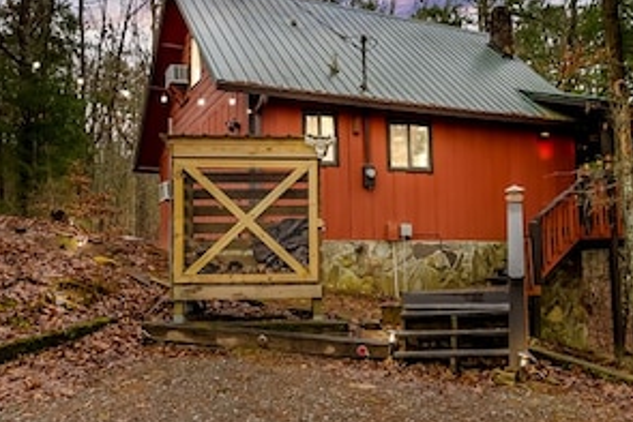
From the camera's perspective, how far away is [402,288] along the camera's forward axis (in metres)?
12.1

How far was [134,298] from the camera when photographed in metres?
9.43

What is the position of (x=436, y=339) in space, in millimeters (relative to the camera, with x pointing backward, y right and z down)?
(-7808, 1567, 1658)

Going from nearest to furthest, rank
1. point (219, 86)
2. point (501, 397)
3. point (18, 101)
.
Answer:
point (501, 397) → point (219, 86) → point (18, 101)

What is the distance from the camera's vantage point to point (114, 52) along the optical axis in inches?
968

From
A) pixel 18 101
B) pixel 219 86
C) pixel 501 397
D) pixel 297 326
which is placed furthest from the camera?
pixel 18 101

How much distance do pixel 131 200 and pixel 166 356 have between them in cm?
1892

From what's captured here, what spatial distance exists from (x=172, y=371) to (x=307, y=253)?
2267 mm

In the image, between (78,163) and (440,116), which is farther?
(78,163)

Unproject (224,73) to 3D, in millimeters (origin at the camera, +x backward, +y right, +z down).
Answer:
(-11158, -1537, -2364)

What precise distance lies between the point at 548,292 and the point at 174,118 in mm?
10071

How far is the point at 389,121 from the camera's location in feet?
40.8

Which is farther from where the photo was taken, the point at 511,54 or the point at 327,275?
the point at 511,54

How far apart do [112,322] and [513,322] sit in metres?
5.00

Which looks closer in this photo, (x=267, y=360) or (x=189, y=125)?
(x=267, y=360)

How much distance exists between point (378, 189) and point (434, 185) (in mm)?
1283

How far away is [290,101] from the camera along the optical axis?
11679mm

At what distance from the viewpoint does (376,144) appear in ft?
40.2

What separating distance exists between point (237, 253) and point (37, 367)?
8.24ft

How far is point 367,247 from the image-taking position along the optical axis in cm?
1193

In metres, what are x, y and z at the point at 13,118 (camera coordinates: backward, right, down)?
(-14.73, -6.61, -2.01)

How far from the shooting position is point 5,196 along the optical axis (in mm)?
15914

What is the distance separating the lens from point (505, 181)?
43.3ft
